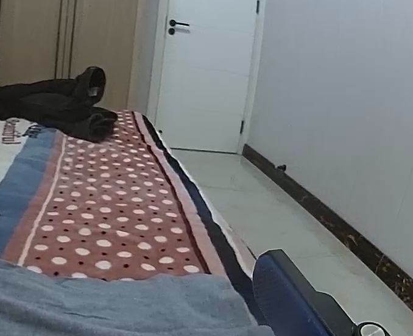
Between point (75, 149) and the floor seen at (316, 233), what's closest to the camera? Point (75, 149) sits closer.
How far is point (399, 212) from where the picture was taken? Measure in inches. Roughly 62.6 inches from the viewpoint.
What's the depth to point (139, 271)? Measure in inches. Depth: 19.0 inches.
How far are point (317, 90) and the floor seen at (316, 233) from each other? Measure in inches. Somewhere around 33.9 inches.
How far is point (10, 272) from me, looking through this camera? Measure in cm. 39.3 centimeters, roughly.
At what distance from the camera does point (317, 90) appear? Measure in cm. 226.2 centimeters.
